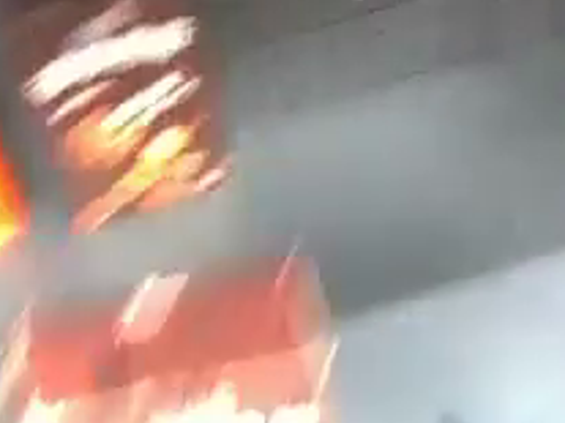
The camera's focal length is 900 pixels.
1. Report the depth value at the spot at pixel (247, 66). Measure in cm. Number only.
46.7
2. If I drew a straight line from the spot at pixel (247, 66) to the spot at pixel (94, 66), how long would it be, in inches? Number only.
4.3
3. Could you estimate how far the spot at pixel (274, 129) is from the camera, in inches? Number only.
19.7
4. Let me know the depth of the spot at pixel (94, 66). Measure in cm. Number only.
37.8
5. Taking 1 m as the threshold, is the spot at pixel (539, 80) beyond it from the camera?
nope
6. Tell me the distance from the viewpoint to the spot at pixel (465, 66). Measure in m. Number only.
0.526
